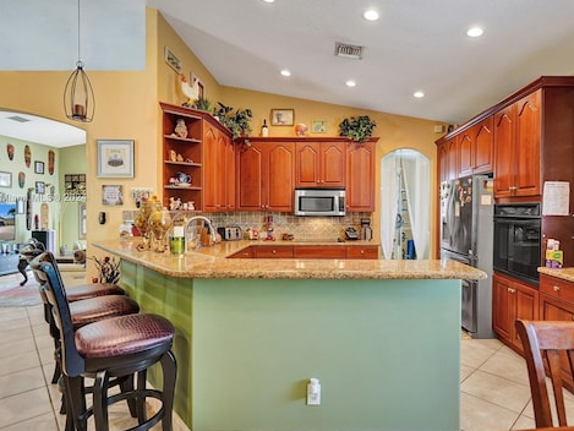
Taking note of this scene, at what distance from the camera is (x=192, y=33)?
141 inches

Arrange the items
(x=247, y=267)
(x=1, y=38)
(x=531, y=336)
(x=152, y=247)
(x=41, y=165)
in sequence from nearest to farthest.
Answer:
(x=531, y=336), (x=247, y=267), (x=152, y=247), (x=1, y=38), (x=41, y=165)

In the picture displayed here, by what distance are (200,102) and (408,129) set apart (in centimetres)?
309

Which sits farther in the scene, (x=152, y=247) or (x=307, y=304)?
(x=152, y=247)

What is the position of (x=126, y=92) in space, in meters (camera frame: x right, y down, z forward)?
(-1.60, -1.26, 3.47)

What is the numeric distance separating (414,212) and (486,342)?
2.51m

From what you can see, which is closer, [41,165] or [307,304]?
[307,304]

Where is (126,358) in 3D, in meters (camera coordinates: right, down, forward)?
(-0.72, 0.64, 1.62)

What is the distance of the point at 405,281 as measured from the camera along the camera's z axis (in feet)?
5.57

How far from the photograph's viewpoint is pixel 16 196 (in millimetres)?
8139

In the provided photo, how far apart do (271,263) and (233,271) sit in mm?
220

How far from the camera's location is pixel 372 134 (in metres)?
4.94

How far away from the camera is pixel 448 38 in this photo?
2.54 metres

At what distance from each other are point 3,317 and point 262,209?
11.3 feet

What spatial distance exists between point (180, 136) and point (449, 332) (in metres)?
3.17

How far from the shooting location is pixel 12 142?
8.03 meters

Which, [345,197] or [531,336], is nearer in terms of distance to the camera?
[531,336]

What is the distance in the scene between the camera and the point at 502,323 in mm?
3090

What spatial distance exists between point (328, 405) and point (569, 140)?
8.95 ft

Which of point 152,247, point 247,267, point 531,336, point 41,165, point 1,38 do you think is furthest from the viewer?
point 41,165

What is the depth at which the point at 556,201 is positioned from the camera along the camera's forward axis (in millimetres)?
2456

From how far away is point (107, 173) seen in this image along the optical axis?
353 centimetres

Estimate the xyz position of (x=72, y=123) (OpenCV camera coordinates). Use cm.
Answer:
(-222, -98, 367)
